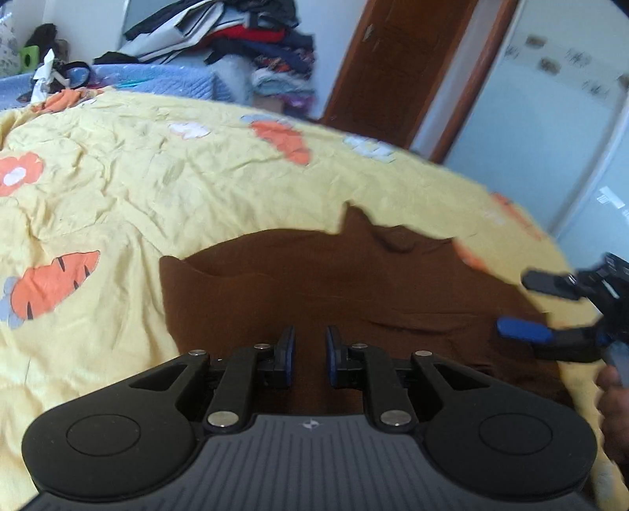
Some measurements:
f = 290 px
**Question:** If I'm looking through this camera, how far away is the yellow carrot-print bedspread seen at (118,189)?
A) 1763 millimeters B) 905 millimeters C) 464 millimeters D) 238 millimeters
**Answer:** D

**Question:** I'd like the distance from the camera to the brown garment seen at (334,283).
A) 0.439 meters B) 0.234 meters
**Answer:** B

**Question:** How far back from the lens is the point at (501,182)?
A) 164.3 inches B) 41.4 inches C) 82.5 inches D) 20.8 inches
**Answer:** B

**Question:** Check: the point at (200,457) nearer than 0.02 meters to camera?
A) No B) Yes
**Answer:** A

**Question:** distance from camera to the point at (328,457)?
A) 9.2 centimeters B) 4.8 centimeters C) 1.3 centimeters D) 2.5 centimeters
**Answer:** B

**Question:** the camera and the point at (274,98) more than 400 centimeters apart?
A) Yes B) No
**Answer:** B

